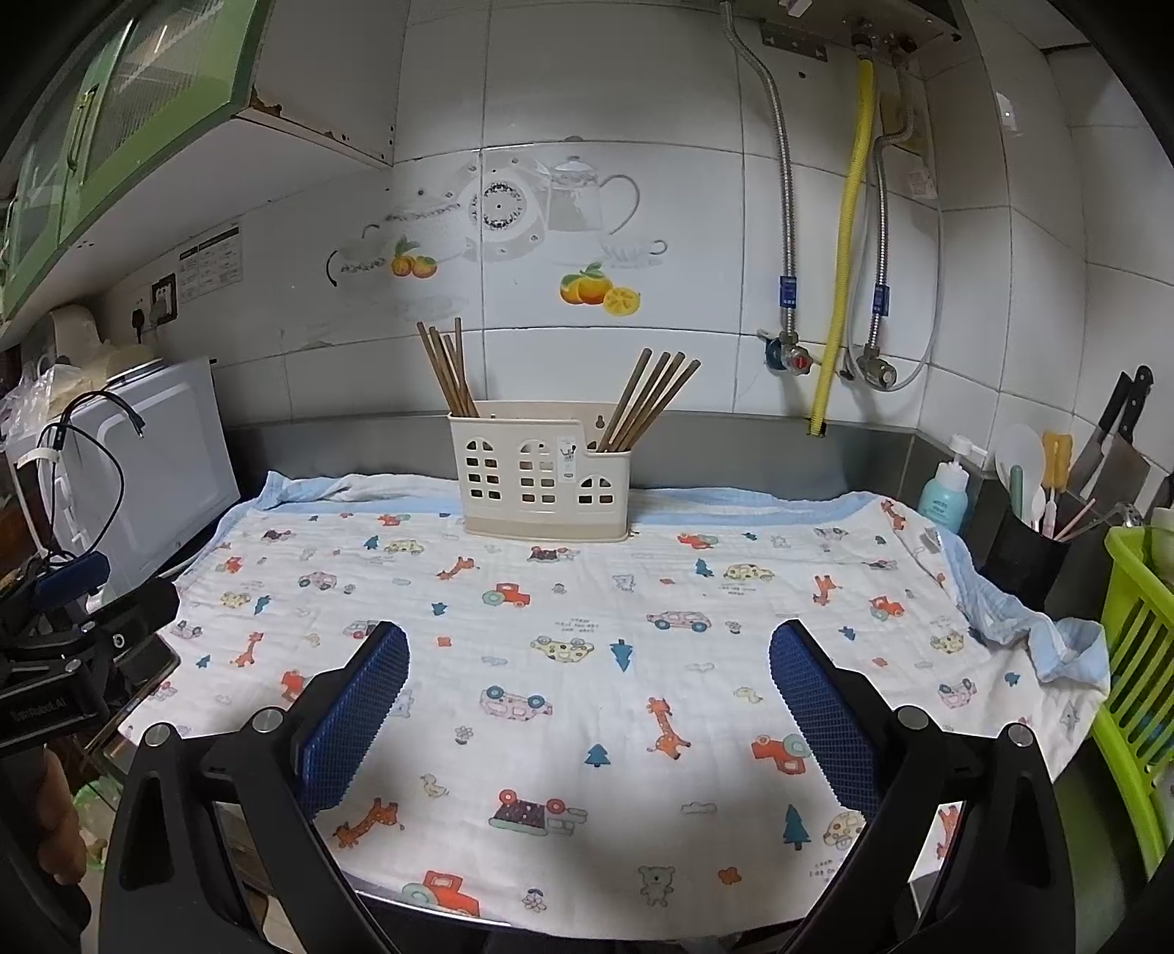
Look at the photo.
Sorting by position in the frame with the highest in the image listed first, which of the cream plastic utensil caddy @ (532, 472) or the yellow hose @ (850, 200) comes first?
the yellow hose
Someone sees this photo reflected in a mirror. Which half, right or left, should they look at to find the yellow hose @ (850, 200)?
left
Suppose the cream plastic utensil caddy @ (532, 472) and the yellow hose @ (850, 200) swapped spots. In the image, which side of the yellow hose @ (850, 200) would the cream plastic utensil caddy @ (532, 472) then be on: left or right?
right
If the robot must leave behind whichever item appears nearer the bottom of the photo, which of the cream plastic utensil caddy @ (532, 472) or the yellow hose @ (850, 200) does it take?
the yellow hose
